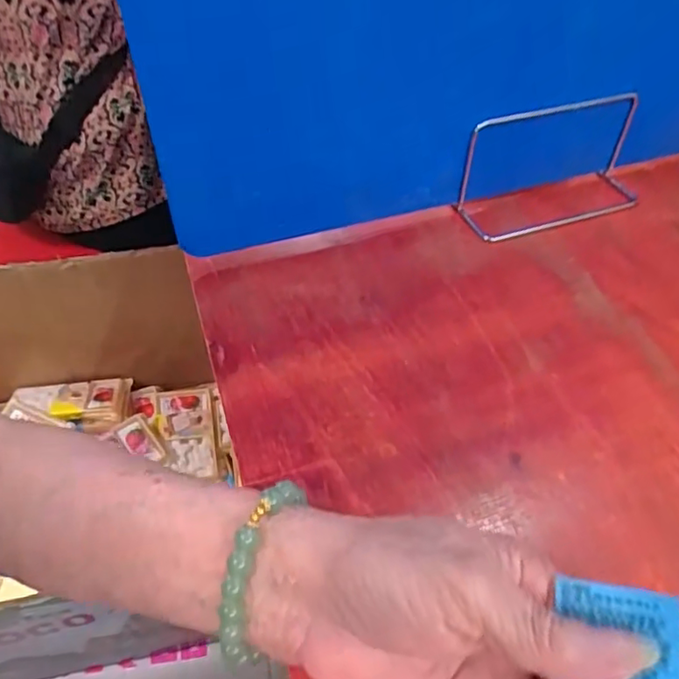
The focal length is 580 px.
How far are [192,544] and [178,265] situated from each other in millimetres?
452

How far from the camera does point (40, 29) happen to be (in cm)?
62.2

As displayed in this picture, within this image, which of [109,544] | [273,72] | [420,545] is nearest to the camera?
[420,545]

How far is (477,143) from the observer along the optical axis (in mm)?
447

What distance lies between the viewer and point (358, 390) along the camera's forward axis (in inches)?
13.97

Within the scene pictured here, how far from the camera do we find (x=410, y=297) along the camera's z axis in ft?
1.360

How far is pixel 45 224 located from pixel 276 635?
28.49 inches

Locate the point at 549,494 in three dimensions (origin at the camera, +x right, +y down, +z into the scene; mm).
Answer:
(110, 82, 308)

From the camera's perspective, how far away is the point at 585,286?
42.4 centimetres

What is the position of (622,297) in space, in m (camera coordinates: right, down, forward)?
(0.201, -0.030, 0.416)

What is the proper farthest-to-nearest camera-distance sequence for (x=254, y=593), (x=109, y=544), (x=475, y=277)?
(x=475, y=277), (x=109, y=544), (x=254, y=593)

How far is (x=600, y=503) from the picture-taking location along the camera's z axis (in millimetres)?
304

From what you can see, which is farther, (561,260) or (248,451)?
(561,260)

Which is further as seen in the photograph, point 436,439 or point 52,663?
point 52,663

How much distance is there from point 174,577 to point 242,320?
0.202 m

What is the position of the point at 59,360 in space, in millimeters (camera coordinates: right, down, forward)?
(-343, 25, 717)

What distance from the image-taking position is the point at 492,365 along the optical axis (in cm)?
37.2

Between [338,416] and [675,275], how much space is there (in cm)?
28.0

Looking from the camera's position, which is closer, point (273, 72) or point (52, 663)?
point (273, 72)

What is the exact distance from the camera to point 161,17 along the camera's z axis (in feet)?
0.766

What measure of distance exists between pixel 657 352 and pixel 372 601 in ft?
0.934

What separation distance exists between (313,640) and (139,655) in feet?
1.606

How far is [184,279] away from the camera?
651 mm
